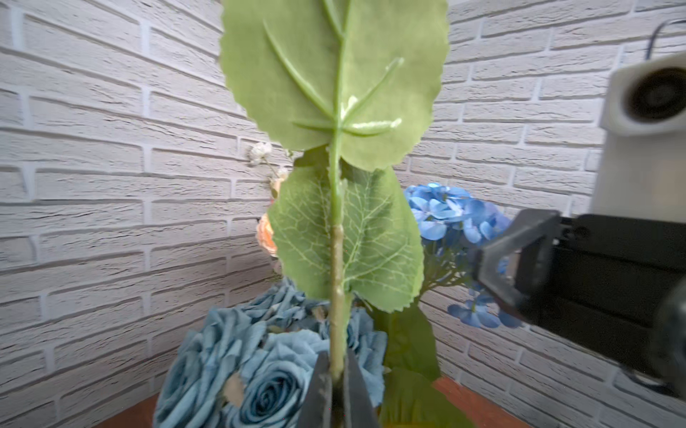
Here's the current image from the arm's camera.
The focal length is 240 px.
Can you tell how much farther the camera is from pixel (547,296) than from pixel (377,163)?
Roughly 69 mm
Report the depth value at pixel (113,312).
Roughly 460 mm
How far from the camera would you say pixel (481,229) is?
Roughly 213 mm
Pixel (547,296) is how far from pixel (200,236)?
Roughly 606 mm
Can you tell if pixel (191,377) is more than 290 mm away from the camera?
No
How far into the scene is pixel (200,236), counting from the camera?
Roughly 557 mm
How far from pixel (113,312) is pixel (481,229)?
Roughly 628 mm
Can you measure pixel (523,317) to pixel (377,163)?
Roughly 135 mm
